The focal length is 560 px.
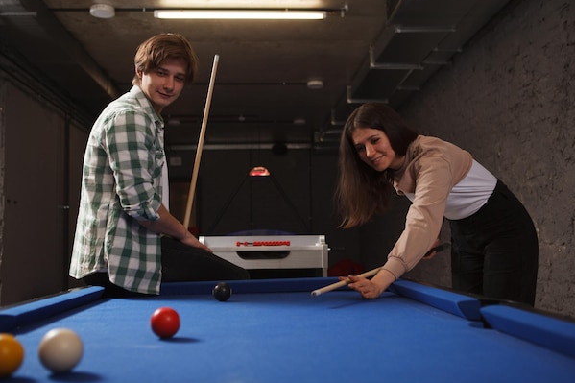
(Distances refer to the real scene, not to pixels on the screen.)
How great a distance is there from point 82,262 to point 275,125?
7.42 metres

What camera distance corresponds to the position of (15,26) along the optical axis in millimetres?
4503

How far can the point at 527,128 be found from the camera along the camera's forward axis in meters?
4.15

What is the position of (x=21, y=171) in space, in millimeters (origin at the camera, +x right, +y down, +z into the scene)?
(-2578, -196, 5443)

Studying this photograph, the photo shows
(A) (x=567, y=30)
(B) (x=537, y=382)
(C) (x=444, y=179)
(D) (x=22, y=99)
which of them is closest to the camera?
(B) (x=537, y=382)

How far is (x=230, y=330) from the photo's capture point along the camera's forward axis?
4.45 ft

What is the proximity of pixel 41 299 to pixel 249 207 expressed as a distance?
9109mm

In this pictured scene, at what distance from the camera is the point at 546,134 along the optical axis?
387 cm

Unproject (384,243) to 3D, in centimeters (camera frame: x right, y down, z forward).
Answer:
(153, 82, 890)

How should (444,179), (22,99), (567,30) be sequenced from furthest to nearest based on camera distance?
1. (22,99)
2. (567,30)
3. (444,179)

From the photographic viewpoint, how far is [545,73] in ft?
12.7

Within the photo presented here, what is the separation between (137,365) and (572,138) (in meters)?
3.36

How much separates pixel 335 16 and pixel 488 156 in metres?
1.77

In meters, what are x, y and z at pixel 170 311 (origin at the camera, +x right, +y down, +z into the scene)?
(-0.26, 0.27, 1.27)

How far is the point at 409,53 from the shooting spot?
4942 mm

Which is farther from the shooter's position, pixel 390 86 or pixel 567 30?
pixel 390 86

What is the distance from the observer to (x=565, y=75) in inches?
143

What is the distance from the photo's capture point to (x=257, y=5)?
4.51 meters

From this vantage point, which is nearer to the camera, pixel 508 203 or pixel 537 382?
pixel 537 382

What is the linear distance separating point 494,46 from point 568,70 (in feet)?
3.91

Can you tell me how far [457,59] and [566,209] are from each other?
241 cm

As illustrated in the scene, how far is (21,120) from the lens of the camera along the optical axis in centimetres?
548

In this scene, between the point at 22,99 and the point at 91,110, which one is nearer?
the point at 22,99
